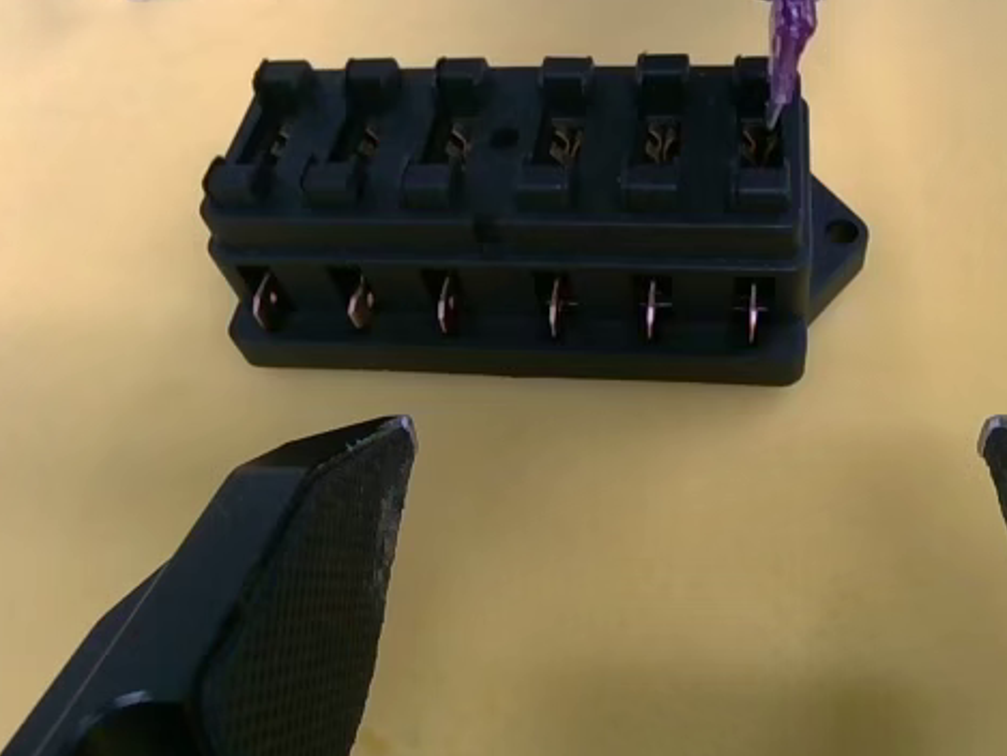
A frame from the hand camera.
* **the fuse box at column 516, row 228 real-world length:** 10.5 centimetres
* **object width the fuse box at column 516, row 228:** 4.9 centimetres
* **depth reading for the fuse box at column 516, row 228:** 12.2 centimetres
